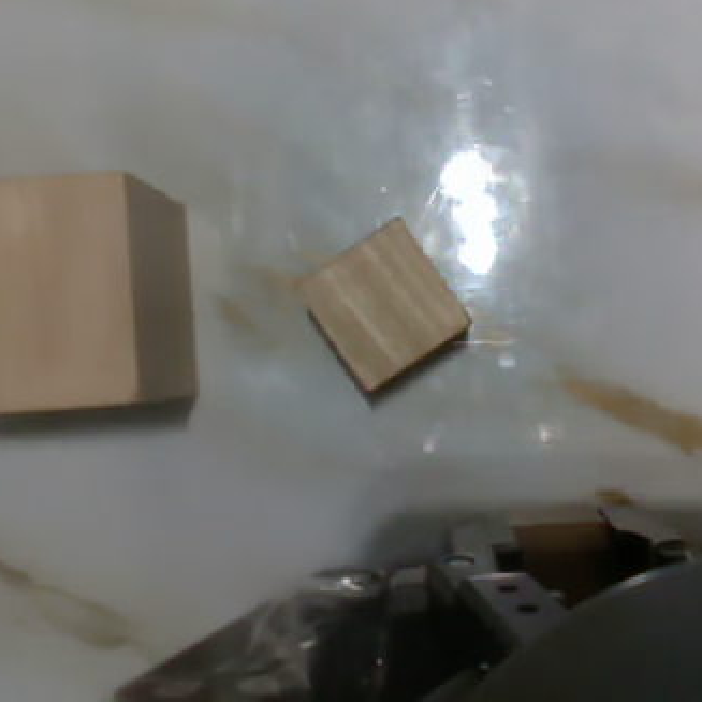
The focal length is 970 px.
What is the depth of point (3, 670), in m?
0.24
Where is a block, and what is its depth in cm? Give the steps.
Pixel: (50, 312)
Opposite edges: (39, 179), (53, 408)
Size in the image = √((53 - 39)² + (408 - 179)²) = 229 px
Physical size ≈ 4.8 cm
Distance = focal length · physical size / size in the image = 970 · 4.8 / 229 = 20.3 cm
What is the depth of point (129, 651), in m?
0.24
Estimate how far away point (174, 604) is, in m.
0.24
